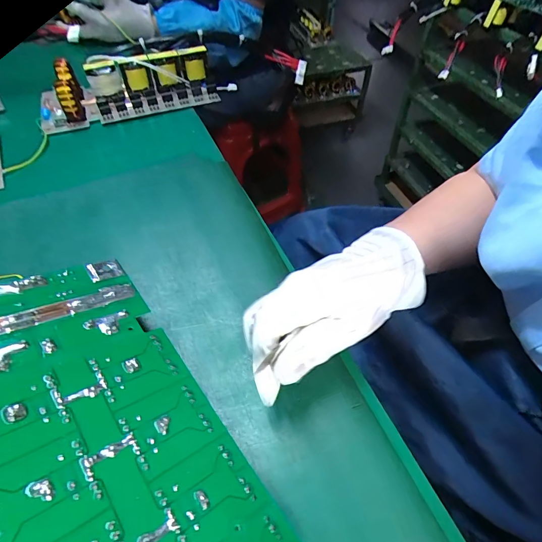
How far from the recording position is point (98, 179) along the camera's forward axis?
436mm

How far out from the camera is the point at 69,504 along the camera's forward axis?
17.9cm

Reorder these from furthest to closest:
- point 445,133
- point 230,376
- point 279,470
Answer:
point 445,133
point 230,376
point 279,470

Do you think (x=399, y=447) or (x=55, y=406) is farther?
(x=399, y=447)

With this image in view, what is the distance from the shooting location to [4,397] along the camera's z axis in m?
0.202

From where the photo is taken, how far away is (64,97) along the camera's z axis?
48.6cm

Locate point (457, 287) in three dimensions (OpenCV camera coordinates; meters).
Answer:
(0.203, 0.018, 0.388)

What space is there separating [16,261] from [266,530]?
13.13 inches

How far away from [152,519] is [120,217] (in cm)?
30.8

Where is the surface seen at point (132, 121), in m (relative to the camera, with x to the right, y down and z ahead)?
(-0.205, -0.221, 0.528)

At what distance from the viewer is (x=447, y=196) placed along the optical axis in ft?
1.172

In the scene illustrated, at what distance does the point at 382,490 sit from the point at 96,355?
21.2cm

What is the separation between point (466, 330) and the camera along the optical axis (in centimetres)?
34.9

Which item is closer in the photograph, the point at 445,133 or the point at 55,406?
the point at 55,406

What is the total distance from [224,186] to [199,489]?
1.070 feet

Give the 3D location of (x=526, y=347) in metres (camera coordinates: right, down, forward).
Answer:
(0.198, 0.060, 0.277)

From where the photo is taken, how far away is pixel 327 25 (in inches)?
68.75

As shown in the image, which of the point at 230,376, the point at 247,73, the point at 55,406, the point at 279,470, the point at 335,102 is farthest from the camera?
the point at 335,102

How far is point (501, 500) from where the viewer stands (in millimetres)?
308

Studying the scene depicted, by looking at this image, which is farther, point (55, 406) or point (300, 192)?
point (300, 192)

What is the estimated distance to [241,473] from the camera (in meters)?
0.216

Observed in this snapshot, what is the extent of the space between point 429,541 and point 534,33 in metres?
0.925

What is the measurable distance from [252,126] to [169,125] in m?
0.507
